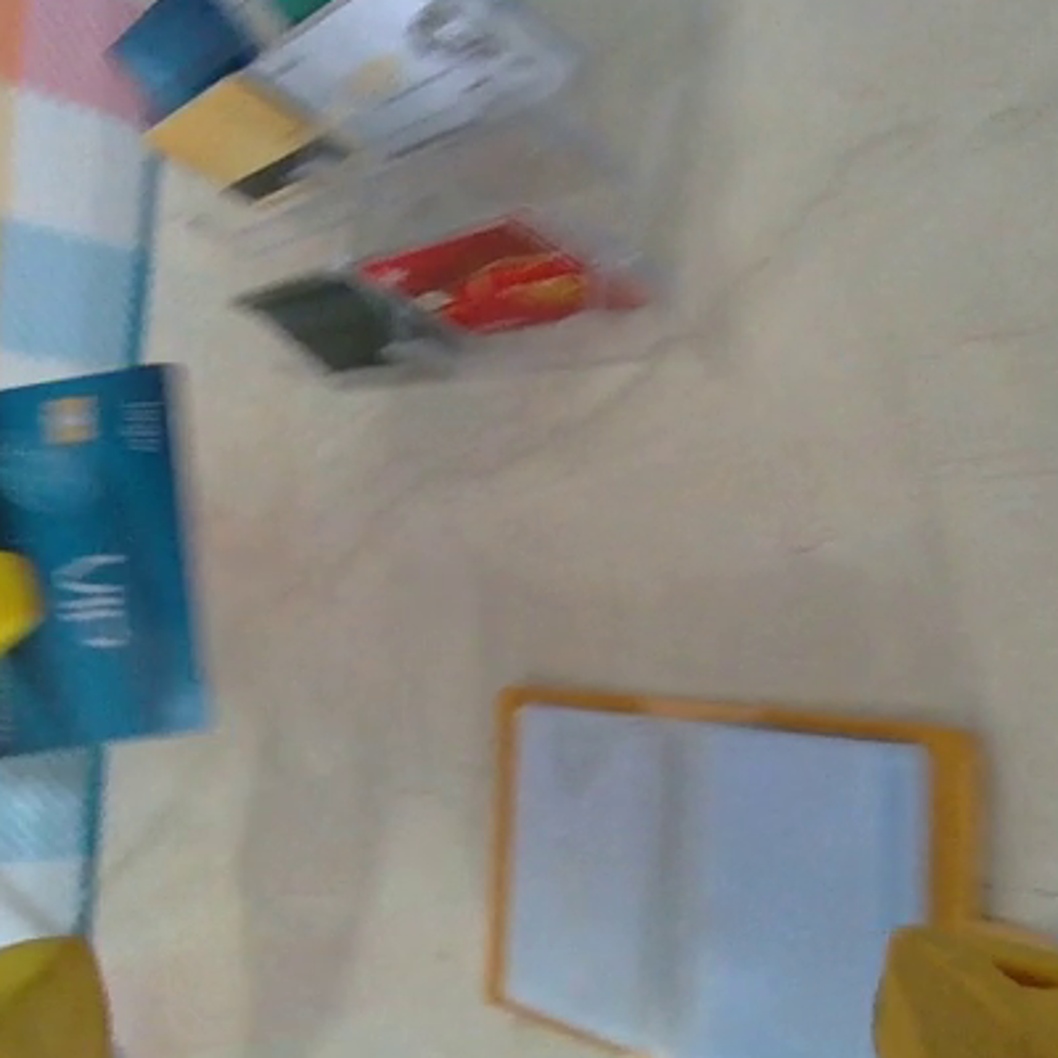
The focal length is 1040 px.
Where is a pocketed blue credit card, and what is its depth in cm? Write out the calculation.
Location: (70, 461)
Opposite edges: (57, 381), (95, 741)
Size in the image = sqrt((95 - 57)^2 + (741 - 381)^2) = 362 px
Physical size: about 8.3 cm
Distance from the camera = focal length * physical size / size in the image = 1040 * 8.3 / 362 = 23.8 cm
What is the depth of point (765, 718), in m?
0.272
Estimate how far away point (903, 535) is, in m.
0.245
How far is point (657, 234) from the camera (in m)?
0.314
